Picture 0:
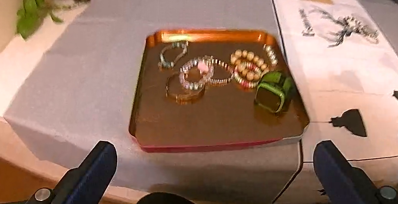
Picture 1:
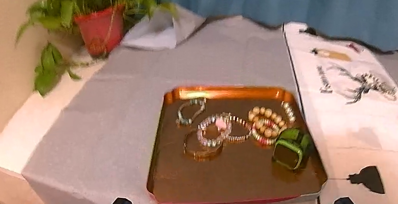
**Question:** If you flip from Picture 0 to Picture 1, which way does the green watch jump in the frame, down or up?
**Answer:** down

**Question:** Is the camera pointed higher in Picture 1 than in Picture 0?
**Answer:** yes

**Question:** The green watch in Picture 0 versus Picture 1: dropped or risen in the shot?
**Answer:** risen

